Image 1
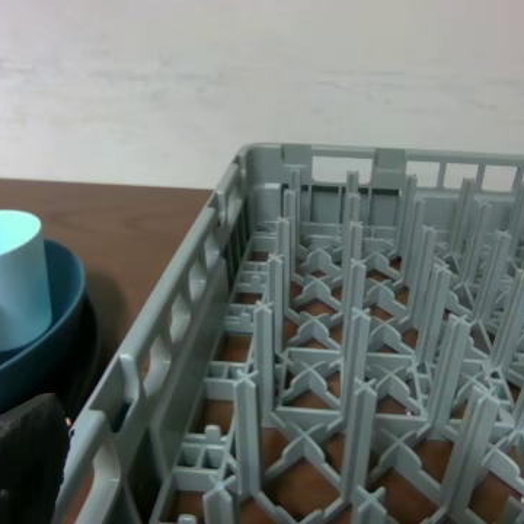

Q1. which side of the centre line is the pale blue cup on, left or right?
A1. left

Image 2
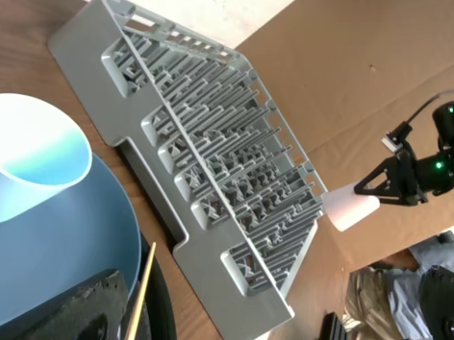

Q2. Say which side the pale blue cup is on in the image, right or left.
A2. left

